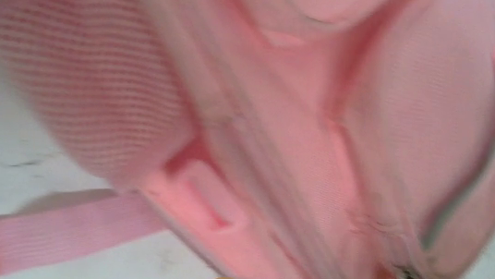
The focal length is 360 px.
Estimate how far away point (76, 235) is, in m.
0.180
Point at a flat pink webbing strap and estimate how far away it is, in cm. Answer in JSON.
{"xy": [53, 235], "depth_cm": 17.4}
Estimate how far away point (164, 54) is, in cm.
11.7
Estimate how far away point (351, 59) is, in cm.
14.1
